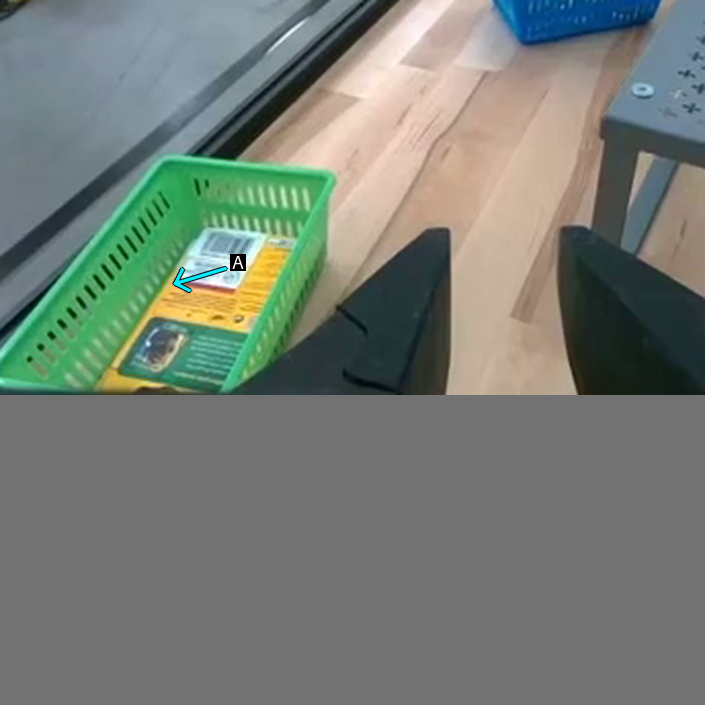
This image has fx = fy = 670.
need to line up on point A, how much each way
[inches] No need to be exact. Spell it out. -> six inches left / six inches down
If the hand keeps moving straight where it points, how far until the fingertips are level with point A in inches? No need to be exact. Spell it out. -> nine inches
